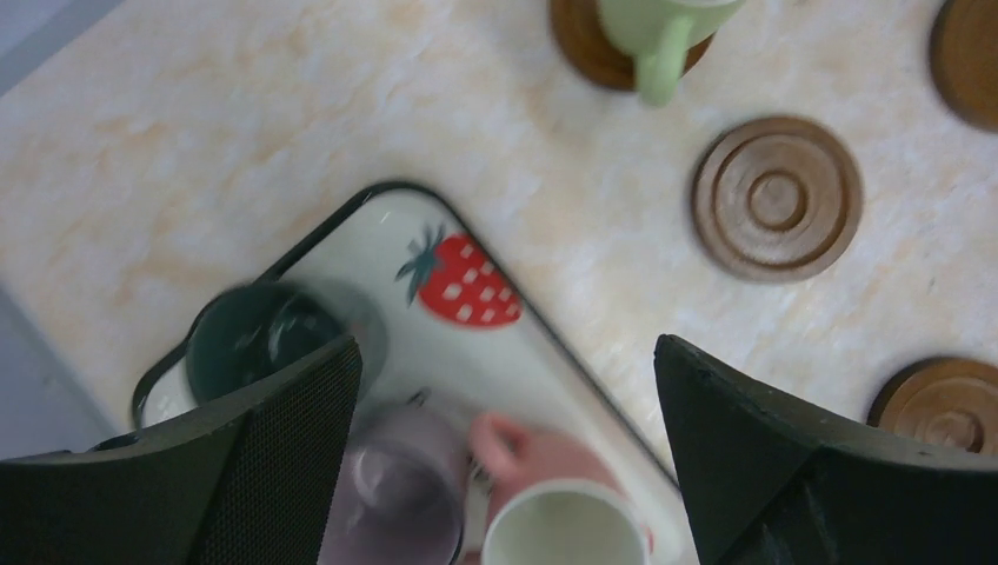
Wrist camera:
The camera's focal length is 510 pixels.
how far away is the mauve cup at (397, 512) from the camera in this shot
around 13.4 inches

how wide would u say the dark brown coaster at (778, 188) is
around 4.3 inches

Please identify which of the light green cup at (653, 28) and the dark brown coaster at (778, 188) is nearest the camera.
the light green cup

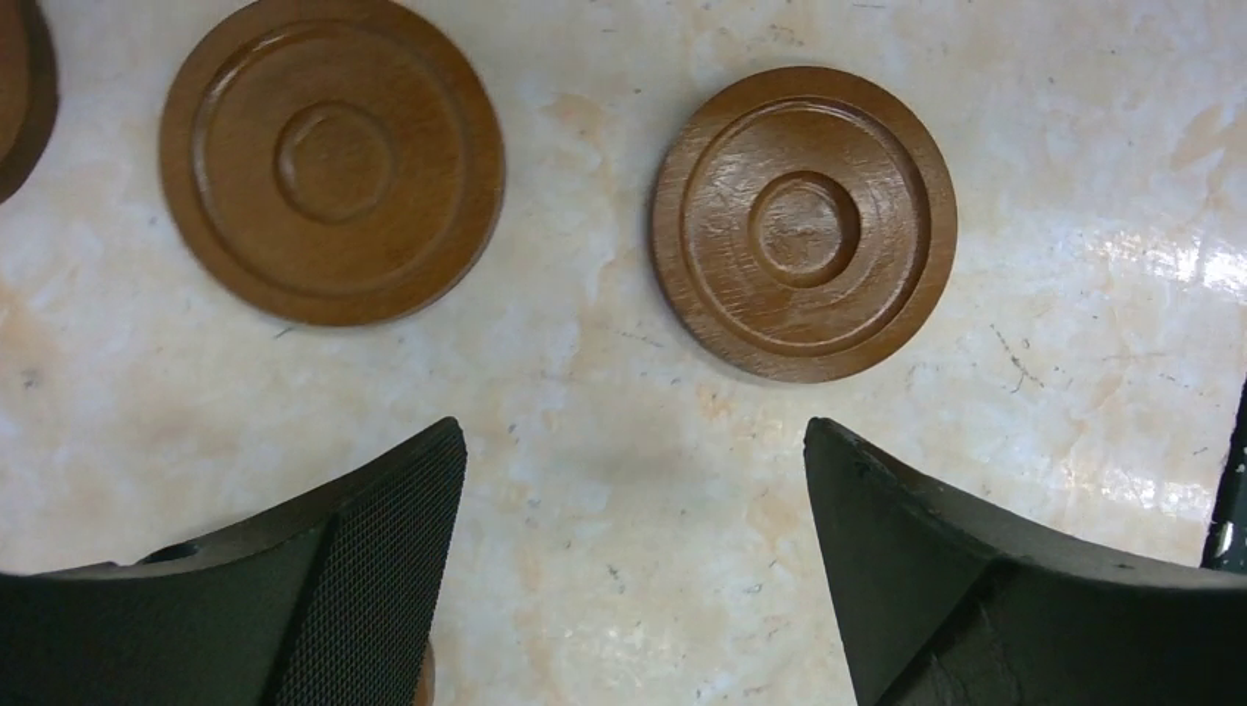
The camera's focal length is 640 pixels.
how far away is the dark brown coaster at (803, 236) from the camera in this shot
around 8.9 inches

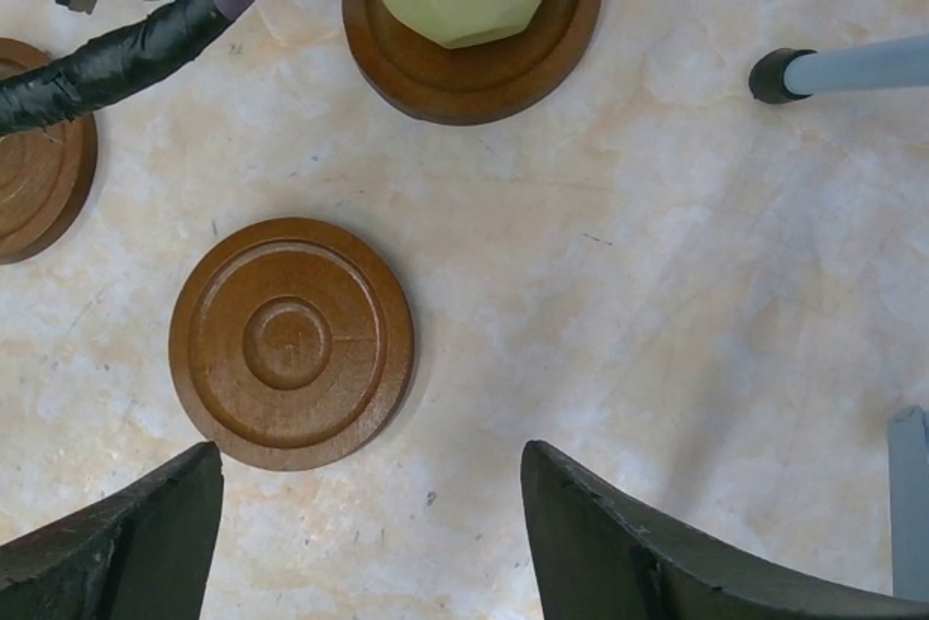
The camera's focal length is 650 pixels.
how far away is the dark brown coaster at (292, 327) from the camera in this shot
around 11.3 inches

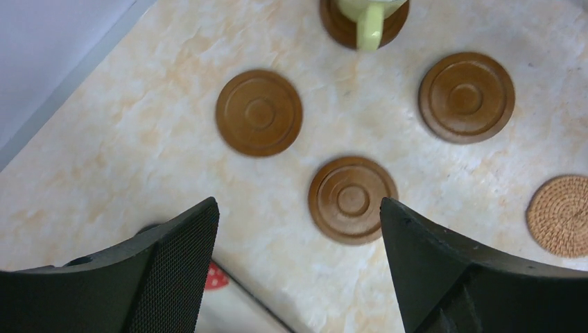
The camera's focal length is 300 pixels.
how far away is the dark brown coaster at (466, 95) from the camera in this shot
around 14.1 inches

